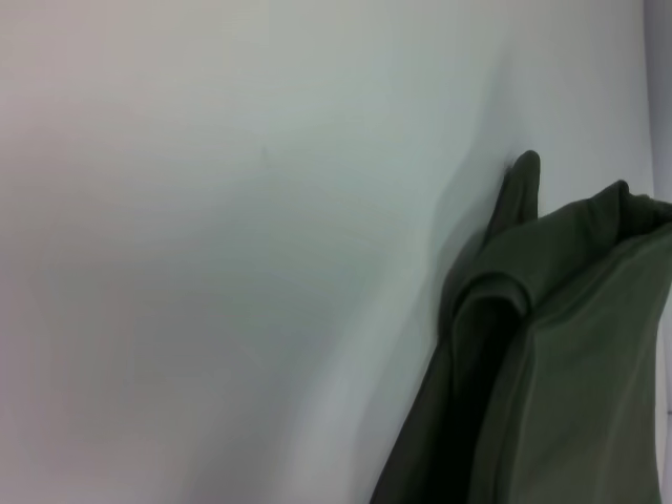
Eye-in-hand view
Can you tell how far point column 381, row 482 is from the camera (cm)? Around 18.8 cm.
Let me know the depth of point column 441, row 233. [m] 0.232 m or so.
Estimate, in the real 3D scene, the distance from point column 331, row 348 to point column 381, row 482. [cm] Roughly 5.1 cm in a straight line.
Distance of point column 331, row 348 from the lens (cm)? Depth: 16.4 cm.
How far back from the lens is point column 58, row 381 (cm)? Roughly 9.6 cm from the viewpoint.
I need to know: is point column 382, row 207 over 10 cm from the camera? Yes
